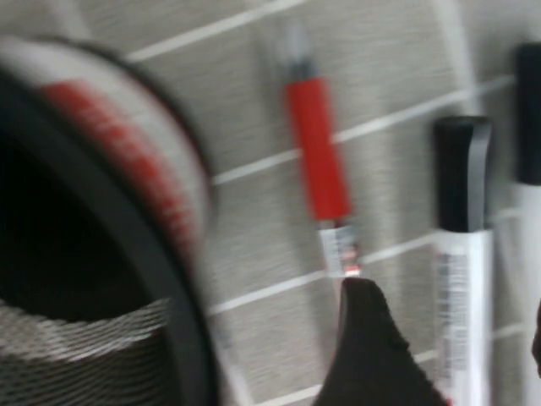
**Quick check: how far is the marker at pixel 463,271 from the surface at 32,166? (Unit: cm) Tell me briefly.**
The distance separating the marker at pixel 463,271 and the surface at 32,166 is roughly 12.6 cm.

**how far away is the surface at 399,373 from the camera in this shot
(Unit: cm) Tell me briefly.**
The estimated depth of the surface at 399,373 from the camera is 7.1 cm.

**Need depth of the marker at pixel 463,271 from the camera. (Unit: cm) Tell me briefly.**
The estimated depth of the marker at pixel 463,271 from the camera is 14.7 cm.

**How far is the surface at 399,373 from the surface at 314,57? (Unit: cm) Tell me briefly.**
Measured point to point, the surface at 399,373 and the surface at 314,57 are 9.7 cm apart.

